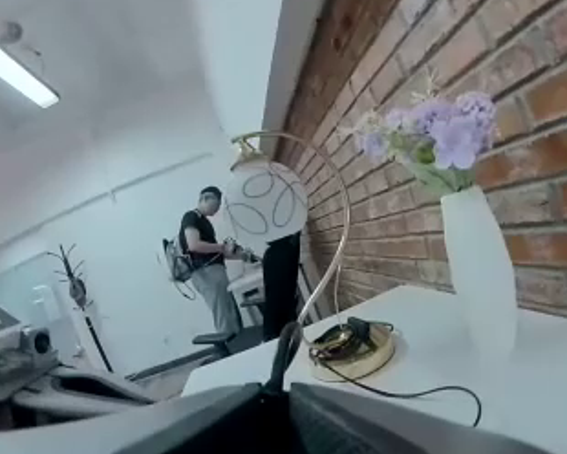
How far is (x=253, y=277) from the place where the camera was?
2.149m

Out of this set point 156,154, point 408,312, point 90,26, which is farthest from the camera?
point 156,154

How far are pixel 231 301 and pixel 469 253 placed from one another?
81.15 inches

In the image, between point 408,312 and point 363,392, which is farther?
point 408,312

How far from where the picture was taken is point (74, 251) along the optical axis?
2626 millimetres

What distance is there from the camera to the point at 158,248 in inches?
108.67

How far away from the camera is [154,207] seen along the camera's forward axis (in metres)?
2.798

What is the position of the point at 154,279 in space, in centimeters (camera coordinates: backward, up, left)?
(-271.9, -54.1, 137.0)

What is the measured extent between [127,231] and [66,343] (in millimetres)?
1535

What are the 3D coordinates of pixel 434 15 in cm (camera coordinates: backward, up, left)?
(-34.4, 32.6, -23.0)

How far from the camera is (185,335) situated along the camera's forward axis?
270.7cm

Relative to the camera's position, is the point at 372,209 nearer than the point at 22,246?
Yes

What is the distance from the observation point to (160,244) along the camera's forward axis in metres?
2.768

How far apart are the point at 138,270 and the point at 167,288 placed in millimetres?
379

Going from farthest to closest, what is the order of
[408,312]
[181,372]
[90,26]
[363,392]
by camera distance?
[181,372] > [90,26] > [408,312] > [363,392]

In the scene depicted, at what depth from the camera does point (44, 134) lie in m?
2.688

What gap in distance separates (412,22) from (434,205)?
0.337m

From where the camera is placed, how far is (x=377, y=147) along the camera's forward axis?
31.5 cm

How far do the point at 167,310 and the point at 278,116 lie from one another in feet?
7.923

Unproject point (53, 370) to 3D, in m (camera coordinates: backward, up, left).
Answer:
(-0.173, -0.119, 0.195)

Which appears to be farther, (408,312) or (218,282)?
(218,282)

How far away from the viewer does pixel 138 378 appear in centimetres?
255.5

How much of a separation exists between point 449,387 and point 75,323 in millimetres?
3527
